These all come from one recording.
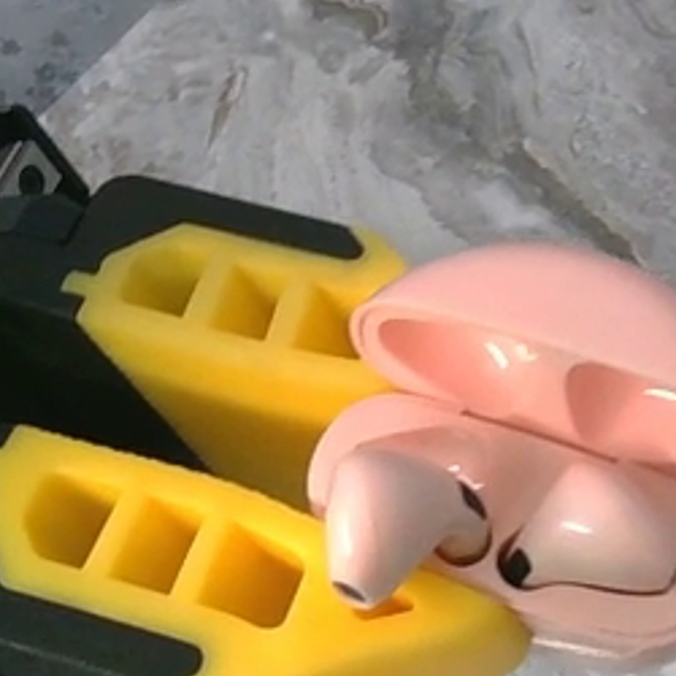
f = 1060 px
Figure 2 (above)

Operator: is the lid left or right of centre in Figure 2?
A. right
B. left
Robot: A. right
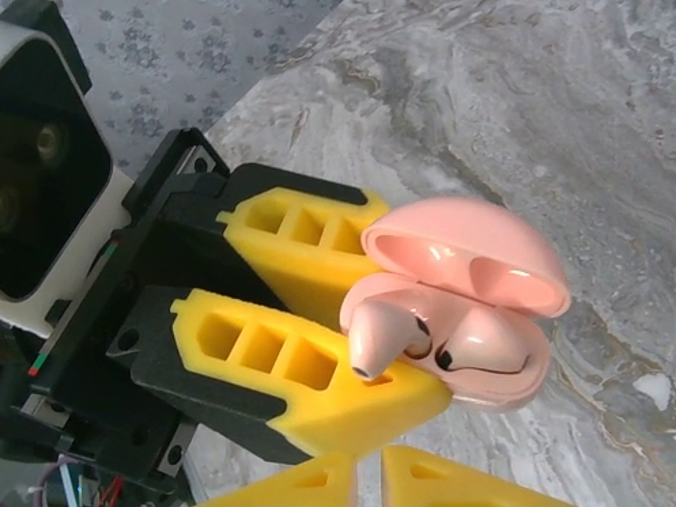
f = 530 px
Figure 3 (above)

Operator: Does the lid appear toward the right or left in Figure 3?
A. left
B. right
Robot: B. right
